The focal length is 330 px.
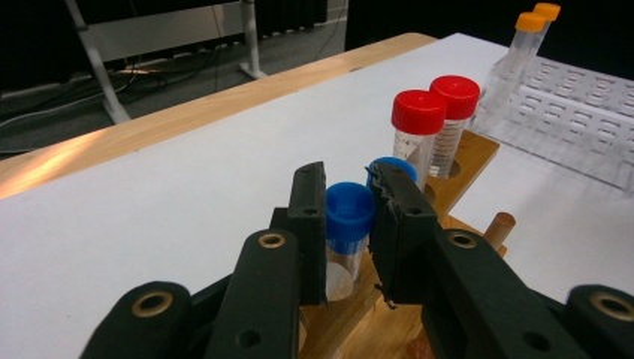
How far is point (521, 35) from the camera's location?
0.29m

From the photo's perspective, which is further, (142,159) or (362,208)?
(142,159)

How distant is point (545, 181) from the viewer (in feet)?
0.98

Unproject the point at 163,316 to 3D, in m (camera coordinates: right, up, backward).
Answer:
(-0.026, -0.023, -0.054)

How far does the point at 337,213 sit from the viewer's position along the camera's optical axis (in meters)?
0.10

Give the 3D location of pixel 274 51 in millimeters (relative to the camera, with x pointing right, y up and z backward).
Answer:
(-286, 861, -2174)

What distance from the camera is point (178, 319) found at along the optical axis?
0.178 ft

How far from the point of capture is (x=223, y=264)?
22.2 cm

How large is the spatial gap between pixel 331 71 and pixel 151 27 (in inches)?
50.89

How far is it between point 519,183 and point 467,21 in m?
0.98

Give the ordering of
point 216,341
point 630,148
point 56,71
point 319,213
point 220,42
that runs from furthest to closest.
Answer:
point 220,42
point 56,71
point 630,148
point 319,213
point 216,341

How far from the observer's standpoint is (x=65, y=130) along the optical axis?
55.70 inches

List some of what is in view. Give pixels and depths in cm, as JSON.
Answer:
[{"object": "blue-capped tube", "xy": [347, 225], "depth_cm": 9.1}]

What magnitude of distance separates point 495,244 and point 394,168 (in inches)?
4.32

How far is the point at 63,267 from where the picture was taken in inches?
8.43

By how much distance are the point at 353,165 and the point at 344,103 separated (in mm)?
119

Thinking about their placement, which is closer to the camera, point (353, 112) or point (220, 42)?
point (353, 112)

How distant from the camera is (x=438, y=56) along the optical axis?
0.53 m
